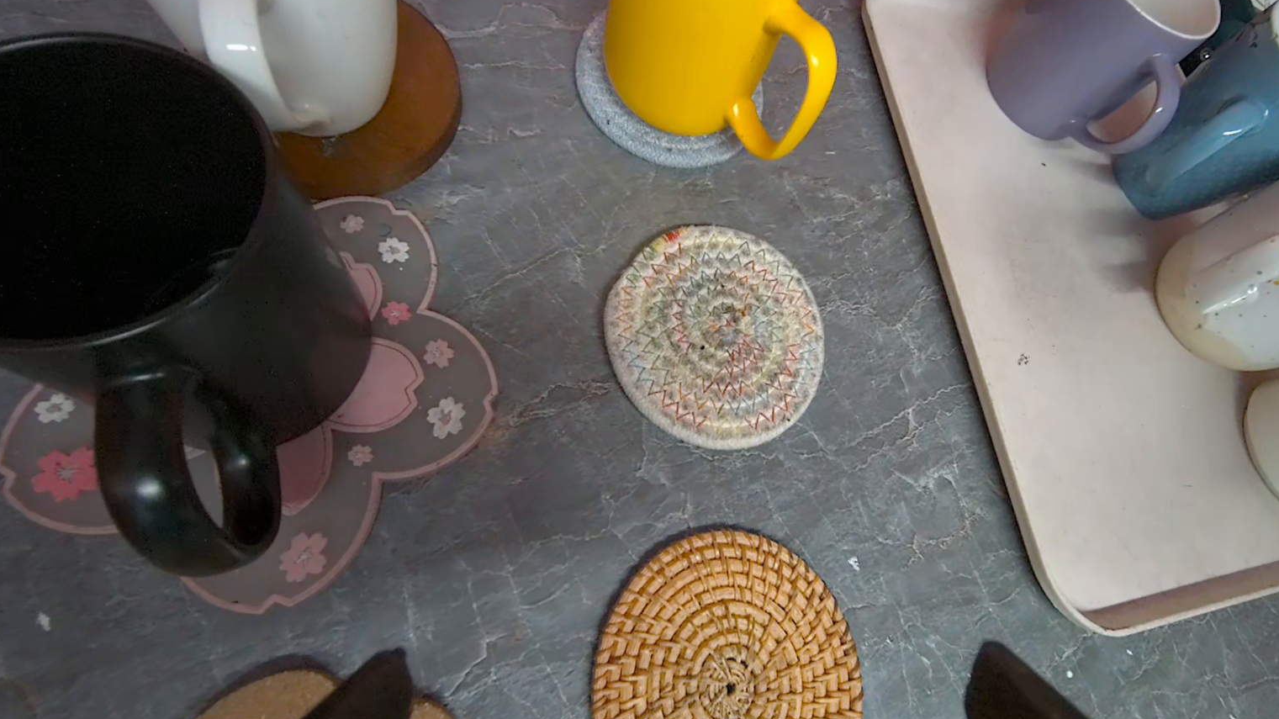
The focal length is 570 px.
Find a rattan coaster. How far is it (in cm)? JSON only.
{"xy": [726, 661], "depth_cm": 21.9}
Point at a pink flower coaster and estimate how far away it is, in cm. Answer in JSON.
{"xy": [418, 412], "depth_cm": 22.4}
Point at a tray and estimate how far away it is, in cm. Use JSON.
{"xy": [1158, 531], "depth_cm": 29.5}
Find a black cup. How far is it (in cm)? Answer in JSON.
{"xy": [109, 247], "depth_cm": 18.4}
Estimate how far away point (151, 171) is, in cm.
17.7
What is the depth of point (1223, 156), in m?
0.321
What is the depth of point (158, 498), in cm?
13.2
